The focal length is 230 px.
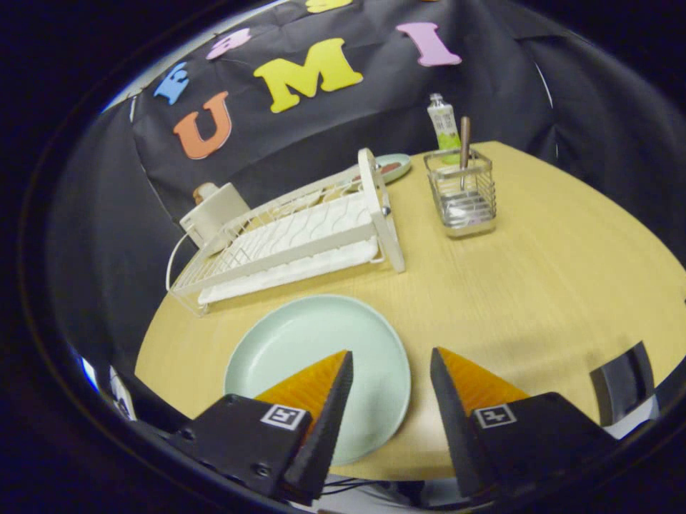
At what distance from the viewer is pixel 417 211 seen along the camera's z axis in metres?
0.348

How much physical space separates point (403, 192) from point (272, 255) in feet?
0.992

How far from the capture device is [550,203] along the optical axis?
0.226 meters

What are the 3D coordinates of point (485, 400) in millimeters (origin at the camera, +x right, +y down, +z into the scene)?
(56, 72, 65)

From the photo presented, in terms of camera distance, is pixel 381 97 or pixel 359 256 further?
pixel 381 97

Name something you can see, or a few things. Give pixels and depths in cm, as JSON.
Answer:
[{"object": "round wooden table", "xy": [559, 285], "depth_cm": 14.0}]

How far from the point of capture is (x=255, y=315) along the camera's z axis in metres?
0.300

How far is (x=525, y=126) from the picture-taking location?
0.486 metres

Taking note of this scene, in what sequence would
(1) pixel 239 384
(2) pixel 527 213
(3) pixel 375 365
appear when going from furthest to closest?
(2) pixel 527 213
(1) pixel 239 384
(3) pixel 375 365

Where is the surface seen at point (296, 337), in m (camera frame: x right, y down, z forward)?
(-0.054, 0.097, 0.231)

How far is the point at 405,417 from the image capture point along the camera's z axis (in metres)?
0.123

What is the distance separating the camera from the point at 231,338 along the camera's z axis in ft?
0.930

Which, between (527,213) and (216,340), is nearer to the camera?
(527,213)

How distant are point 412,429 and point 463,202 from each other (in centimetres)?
27.6

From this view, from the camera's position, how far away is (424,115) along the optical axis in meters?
0.589

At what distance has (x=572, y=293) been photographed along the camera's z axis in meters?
0.126

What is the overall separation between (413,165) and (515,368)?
58.8cm

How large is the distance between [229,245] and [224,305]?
26.2 centimetres
